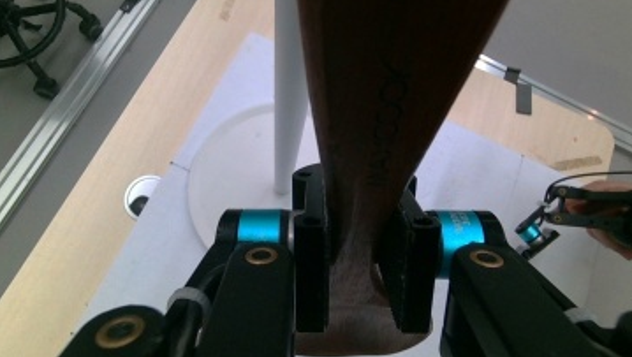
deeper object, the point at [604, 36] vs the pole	point at [604, 36]
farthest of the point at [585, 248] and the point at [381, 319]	point at [585, 248]
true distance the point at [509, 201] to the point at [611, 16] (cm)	131
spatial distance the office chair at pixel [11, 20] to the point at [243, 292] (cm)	128
